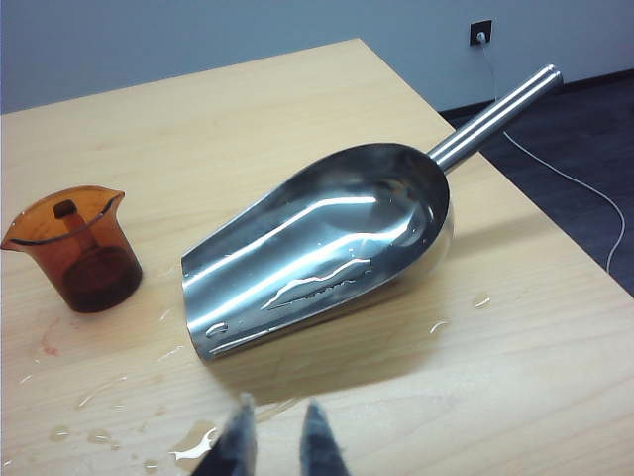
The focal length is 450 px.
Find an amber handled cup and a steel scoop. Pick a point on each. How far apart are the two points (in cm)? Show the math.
Amber handled cup: at (77, 255), depth ≈ 25.9 cm
Steel scoop: at (358, 215), depth ≈ 28.5 cm
Gap in the image plane ≈ 16.4 cm
Depth gap = 28.5 - 25.9 = 2.6 cm
Straight-line distance = sqrt(gap in the image plane^2 + depth gap^2) = sqrt(16.4^2 + 2.6^2) = 16.6 cm
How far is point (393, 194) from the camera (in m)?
0.28
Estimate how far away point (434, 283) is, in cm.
26.8
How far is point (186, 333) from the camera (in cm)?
26.4
